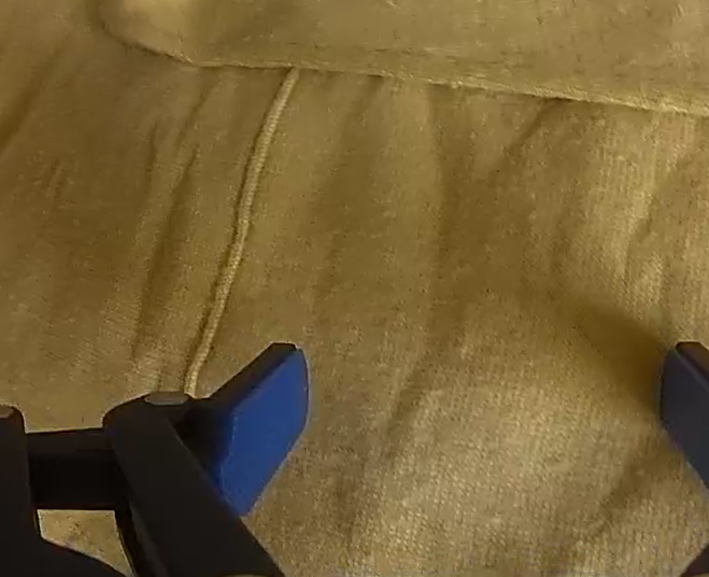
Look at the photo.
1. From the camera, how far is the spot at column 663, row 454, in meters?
approx. 0.143 m
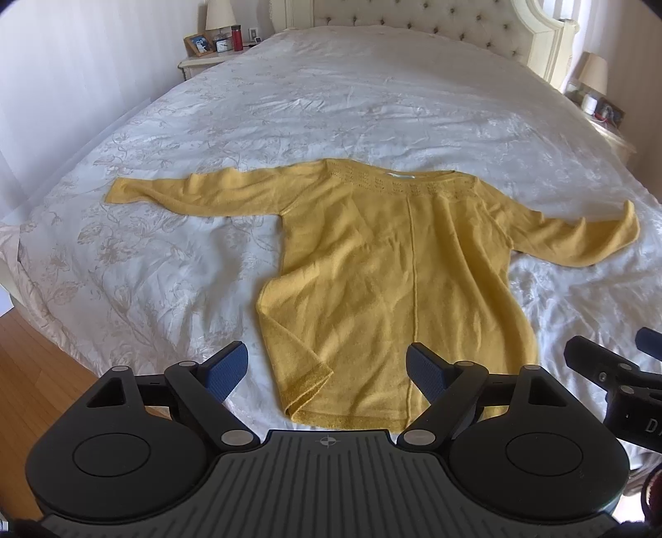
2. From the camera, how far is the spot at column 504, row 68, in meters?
approx. 1.053 m
